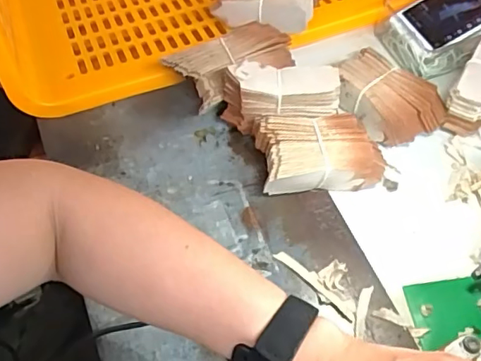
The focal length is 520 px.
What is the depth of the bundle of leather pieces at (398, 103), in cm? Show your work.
Edge pixels: (337, 64), (441, 125)
Real size ≈ 13.0 cm
Size in the image = sqrt((441 - 337)^2 + (125 - 64)^2) = 121 px
Depth = focal length * real size / size in the image = 520 * 13.0 / 121 = 55.9 cm
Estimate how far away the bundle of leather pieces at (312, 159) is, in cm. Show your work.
Edge pixels: (259, 150), (376, 144)
Real size ≈ 11.8 cm
Size in the image = sqrt((376 - 259)^2 + (150 - 144)^2) = 117 px
Depth = focal length * real size / size in the image = 520 * 11.8 / 117 = 52.4 cm
